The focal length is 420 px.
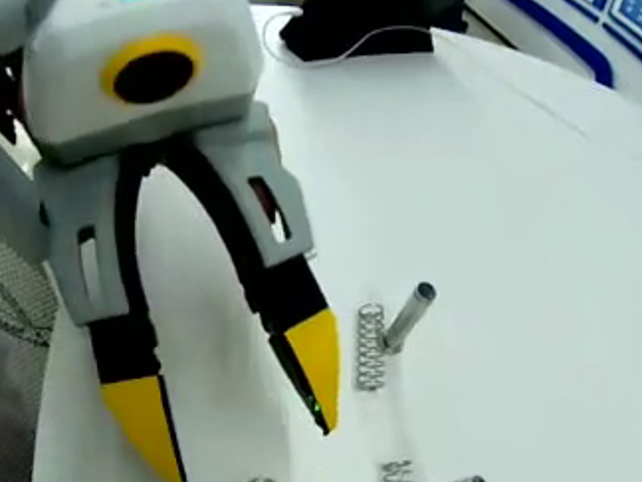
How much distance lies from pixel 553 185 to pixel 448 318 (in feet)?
0.81

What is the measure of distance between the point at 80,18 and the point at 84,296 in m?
0.09

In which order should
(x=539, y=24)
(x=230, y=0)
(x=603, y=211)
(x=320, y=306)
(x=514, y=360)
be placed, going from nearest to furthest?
(x=230, y=0) < (x=320, y=306) < (x=514, y=360) < (x=603, y=211) < (x=539, y=24)

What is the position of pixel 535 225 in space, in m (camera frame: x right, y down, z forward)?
(0.201, -0.020, 0.354)

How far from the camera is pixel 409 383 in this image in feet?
0.77

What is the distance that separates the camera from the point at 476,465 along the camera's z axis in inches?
8.13

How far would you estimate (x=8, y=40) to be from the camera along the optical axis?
0.281 ft

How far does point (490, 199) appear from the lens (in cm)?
36.1

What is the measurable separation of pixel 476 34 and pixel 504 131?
3127mm

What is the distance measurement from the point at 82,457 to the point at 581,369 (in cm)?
33.9

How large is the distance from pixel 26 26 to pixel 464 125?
17.01 inches

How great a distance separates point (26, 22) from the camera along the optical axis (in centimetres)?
8.5

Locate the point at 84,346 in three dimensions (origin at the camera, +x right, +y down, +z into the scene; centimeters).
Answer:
(-13.8, 5.9, 21.0)

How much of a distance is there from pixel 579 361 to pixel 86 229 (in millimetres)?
327

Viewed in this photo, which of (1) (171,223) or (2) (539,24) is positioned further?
(2) (539,24)

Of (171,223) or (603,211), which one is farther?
(603,211)

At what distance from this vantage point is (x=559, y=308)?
11.62 inches

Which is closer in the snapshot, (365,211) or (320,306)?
(320,306)

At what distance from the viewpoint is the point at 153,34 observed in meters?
0.09

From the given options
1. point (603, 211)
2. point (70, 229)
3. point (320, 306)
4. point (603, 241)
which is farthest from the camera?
point (603, 211)

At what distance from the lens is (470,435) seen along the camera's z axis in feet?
0.71

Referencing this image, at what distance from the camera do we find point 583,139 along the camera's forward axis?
509mm

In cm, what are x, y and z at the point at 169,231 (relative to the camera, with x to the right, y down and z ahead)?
(-10.4, -0.8, 27.4)
